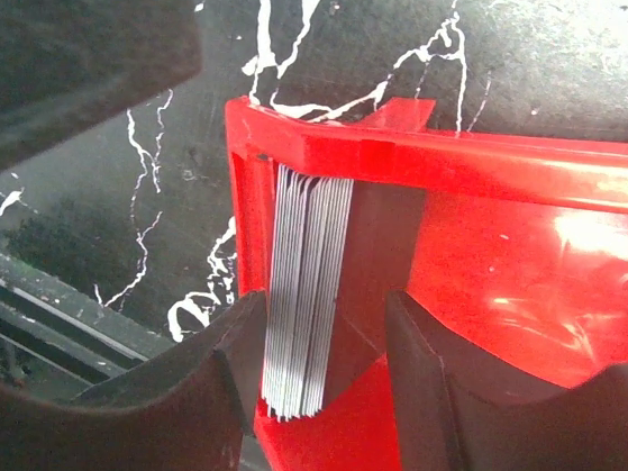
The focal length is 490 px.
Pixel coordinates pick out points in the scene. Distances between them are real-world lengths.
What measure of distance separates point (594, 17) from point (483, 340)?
0.385 feet

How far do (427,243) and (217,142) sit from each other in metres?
0.091

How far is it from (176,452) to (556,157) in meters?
0.079

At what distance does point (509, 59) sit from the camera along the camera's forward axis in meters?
0.154

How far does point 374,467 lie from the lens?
14.9 cm

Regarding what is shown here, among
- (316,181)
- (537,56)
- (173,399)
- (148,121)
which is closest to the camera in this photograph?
(173,399)

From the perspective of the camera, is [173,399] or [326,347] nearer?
[173,399]

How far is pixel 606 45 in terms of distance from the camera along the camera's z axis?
14.5cm

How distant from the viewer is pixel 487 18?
5.97 inches

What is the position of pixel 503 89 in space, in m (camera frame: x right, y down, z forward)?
(0.063, -0.048, 0.158)

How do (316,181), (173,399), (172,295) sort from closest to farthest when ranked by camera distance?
(173,399), (316,181), (172,295)

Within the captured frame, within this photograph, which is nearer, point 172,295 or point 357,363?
point 357,363

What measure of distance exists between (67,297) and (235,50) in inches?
6.08

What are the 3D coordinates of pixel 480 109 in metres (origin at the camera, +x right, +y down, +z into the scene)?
(0.056, -0.042, 0.162)

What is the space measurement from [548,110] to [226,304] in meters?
0.151

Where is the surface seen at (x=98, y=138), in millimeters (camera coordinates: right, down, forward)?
(-91, -41, 208)

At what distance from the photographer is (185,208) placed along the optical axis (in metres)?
0.209

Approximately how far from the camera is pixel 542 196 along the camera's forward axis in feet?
0.296

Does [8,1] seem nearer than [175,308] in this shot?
Yes

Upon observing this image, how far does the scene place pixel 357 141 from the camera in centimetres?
9.7

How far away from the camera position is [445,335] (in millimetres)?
102

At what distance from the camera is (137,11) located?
0.161ft

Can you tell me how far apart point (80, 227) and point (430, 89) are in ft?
0.550
